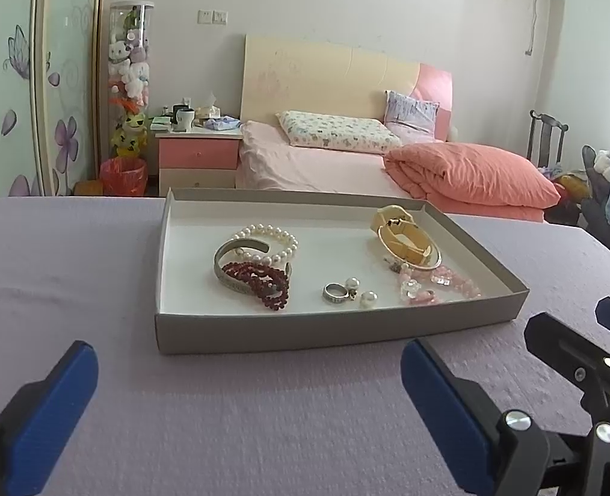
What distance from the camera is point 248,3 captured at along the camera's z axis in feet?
6.03

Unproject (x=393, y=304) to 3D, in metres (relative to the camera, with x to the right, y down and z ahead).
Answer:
(0.079, 0.049, 0.317)

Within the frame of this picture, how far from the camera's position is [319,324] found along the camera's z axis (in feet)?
0.79

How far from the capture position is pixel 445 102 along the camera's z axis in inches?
94.54

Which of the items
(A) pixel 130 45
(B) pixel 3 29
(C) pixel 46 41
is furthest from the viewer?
(A) pixel 130 45

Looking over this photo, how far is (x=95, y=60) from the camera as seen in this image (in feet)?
5.49

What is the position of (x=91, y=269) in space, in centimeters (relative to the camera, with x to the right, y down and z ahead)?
(-18.4, 1.9, 28.3)

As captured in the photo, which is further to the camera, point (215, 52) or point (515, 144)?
point (515, 144)

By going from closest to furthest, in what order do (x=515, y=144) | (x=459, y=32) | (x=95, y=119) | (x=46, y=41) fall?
(x=46, y=41)
(x=95, y=119)
(x=459, y=32)
(x=515, y=144)

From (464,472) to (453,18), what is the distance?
292.5cm

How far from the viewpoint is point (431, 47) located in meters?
2.25

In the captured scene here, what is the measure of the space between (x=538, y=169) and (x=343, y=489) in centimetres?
287.5

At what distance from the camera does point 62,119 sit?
134.5cm

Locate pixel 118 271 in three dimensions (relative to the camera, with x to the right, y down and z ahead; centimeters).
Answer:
(-16.1, 2.1, 29.1)

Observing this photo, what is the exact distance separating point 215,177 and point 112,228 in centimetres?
169.0

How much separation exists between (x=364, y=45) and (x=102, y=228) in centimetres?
230.3

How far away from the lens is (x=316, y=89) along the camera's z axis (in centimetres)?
214.9

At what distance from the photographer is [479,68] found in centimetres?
242.0

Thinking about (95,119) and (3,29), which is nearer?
(3,29)

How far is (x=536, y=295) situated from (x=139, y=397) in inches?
16.58

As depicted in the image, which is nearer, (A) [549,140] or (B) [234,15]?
(B) [234,15]

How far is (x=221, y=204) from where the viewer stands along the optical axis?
0.40 metres

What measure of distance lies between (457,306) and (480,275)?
11.9cm
